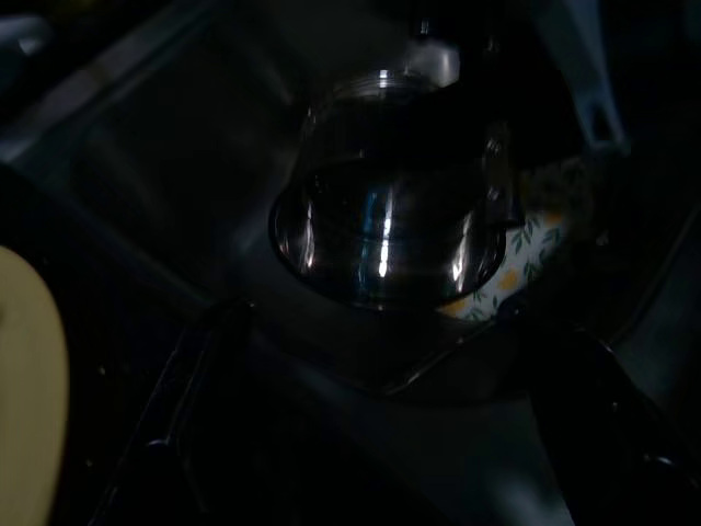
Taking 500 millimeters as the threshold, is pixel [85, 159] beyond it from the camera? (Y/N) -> N
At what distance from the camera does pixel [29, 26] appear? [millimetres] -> Pixel [29, 26] sits about 257 millimeters away.
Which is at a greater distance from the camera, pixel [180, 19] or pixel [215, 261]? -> Farther: pixel [215, 261]
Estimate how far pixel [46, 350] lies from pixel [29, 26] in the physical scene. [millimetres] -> I'd say 228 millimeters.
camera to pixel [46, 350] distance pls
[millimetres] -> The camera is 129 millimeters from pixel [46, 350].
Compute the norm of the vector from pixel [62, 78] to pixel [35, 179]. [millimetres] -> Around 85 millimeters, point to point.
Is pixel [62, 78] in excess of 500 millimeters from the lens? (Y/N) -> N
